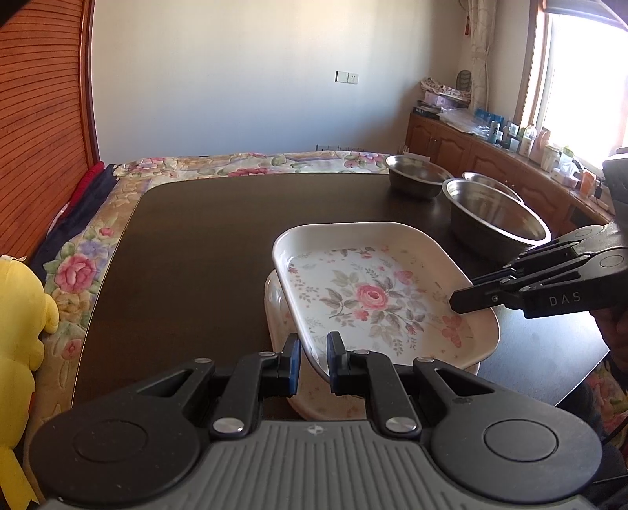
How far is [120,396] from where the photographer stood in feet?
0.202

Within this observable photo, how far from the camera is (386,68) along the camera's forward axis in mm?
1759

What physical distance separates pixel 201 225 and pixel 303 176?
0.213 m

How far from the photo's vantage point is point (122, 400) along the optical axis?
0.060 meters

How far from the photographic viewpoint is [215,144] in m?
1.859

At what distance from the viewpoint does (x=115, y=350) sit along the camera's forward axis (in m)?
0.184

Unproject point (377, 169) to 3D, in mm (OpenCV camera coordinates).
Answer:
(288, -498, 1328)

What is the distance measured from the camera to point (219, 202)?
1.246 ft

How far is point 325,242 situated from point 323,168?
1117 millimetres

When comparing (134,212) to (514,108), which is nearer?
(134,212)

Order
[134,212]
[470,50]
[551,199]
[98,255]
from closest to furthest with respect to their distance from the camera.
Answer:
[134,212] < [98,255] < [551,199] < [470,50]

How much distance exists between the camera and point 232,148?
192.0 cm

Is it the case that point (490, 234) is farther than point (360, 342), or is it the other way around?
point (490, 234)

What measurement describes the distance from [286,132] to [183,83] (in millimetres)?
845

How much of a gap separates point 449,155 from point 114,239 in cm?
193.1

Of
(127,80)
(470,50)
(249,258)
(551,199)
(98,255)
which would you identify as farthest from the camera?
(470,50)

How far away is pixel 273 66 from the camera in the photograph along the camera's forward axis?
5.286ft

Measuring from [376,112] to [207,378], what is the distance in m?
2.340

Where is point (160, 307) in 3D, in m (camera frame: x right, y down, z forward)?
(-0.135, 0.030, 0.226)

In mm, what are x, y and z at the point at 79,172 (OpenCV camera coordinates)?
(-899, -381, 785)

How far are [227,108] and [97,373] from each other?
202.4 cm

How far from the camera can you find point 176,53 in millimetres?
1357

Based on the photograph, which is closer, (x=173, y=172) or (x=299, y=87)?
(x=173, y=172)
